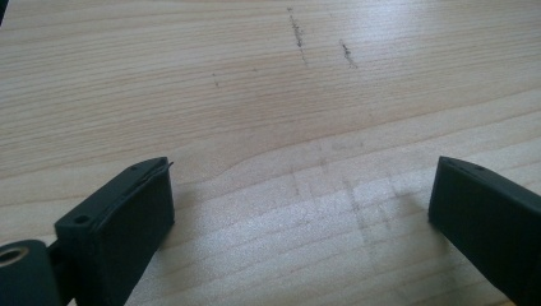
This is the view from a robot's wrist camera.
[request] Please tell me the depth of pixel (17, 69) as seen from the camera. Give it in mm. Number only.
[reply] 134
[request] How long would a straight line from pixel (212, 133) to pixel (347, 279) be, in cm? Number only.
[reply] 7.7
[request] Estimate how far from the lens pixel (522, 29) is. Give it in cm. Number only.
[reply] 14.1
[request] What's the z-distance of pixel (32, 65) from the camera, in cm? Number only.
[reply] 13.6
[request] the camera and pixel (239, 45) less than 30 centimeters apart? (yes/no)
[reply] Yes.
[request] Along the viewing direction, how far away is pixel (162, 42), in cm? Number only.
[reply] 14.1
